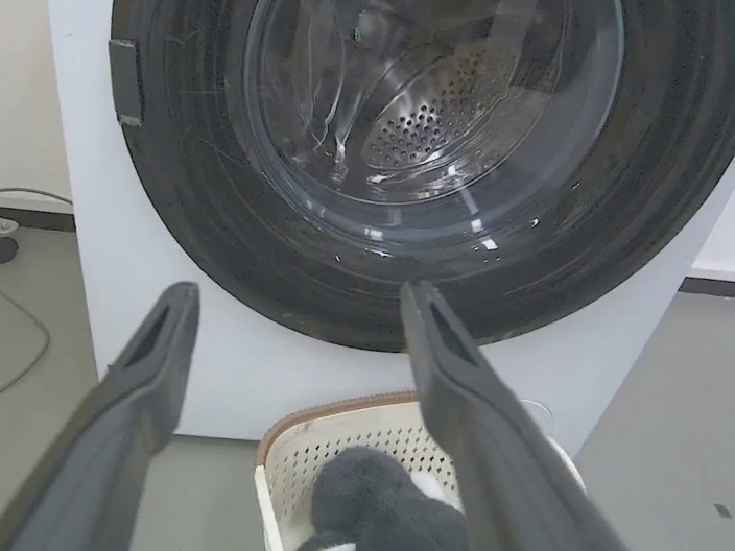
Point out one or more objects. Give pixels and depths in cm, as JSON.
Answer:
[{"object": "washing machine door", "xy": [430, 91], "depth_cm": 47.2}, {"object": "white perforated basket", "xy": [315, 414], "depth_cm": 54.6}]

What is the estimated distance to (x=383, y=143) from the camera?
0.495 m

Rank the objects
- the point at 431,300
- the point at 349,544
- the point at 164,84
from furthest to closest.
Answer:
the point at 349,544, the point at 164,84, the point at 431,300

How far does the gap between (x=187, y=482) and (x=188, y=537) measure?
0.236 ft

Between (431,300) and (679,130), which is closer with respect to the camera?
(431,300)

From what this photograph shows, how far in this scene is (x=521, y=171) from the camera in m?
0.506

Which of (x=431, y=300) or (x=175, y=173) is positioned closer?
(x=431, y=300)

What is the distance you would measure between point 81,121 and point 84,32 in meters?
0.072

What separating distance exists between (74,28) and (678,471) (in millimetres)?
917

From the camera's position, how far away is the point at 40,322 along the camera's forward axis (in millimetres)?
797

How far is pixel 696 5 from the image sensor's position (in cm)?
37.6

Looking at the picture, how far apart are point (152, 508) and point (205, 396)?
0.145 metres

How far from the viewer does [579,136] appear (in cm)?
47.1

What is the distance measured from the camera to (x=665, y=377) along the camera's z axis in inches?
37.53

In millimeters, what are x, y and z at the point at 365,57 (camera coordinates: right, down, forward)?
(-2, -191, 449)

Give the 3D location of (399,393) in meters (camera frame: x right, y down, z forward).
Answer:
(0.034, 0.137, 0.597)

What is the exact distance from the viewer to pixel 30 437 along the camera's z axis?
62.0 cm

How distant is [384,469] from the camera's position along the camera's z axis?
562 millimetres
